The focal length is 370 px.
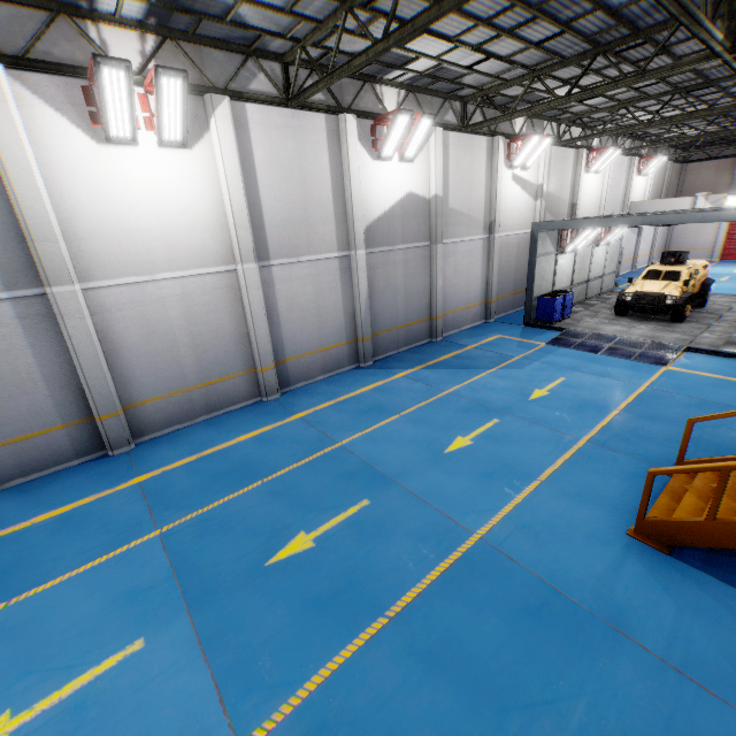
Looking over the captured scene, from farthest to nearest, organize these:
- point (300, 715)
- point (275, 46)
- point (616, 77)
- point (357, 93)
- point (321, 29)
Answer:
point (616, 77)
point (357, 93)
point (275, 46)
point (321, 29)
point (300, 715)

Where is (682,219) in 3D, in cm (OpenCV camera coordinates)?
(1023, -484, 1197)

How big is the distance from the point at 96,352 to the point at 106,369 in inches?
18.4

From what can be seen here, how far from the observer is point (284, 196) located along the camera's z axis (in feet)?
34.5

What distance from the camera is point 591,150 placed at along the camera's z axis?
20812 millimetres

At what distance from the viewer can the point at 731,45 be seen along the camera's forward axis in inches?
340

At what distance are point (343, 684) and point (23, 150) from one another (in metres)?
10.3

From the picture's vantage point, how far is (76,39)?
7.23 meters

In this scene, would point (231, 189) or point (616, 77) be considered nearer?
point (231, 189)

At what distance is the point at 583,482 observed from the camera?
703 centimetres

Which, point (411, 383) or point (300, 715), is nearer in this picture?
point (300, 715)

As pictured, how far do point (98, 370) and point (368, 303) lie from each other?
8.11 metres

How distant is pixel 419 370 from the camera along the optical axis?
12.9 m

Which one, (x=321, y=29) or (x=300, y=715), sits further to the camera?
(x=321, y=29)

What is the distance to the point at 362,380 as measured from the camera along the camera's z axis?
1251 centimetres

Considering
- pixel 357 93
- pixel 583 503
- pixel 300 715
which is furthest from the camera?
pixel 357 93

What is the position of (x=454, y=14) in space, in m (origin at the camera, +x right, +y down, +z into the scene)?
(1.93, -7.88, 8.20)

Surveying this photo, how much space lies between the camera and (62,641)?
488 cm

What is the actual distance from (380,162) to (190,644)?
1314 cm

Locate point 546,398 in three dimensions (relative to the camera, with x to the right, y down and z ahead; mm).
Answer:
(5015, 855, 10320)

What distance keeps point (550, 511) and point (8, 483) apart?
11.2 metres

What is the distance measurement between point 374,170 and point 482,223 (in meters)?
6.48

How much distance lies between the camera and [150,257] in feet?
28.9
